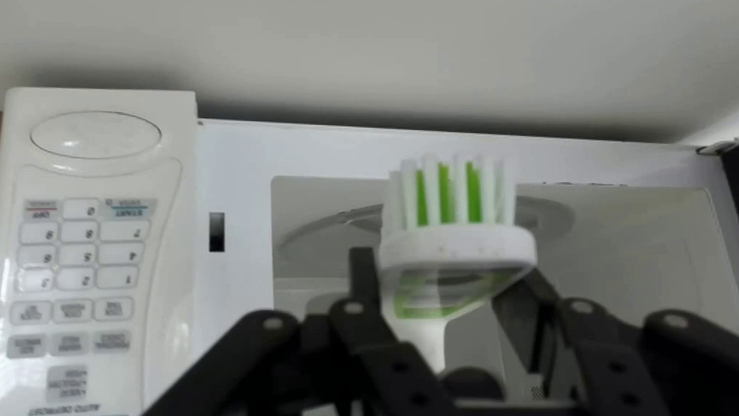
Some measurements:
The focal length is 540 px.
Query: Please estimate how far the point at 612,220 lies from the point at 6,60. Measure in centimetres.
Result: 49.7 centimeters
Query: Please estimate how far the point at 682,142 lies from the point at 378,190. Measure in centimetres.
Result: 29.1 centimeters
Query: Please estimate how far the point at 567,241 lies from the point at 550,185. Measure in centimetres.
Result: 19.4 centimeters
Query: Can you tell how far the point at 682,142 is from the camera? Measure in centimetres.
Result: 48.9 centimeters
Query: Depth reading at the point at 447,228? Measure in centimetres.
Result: 14.2 centimeters
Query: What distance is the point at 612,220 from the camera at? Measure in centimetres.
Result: 52.1 centimeters
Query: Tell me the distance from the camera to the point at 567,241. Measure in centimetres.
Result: 58.0 centimeters
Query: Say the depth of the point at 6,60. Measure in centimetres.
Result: 28.4 centimeters
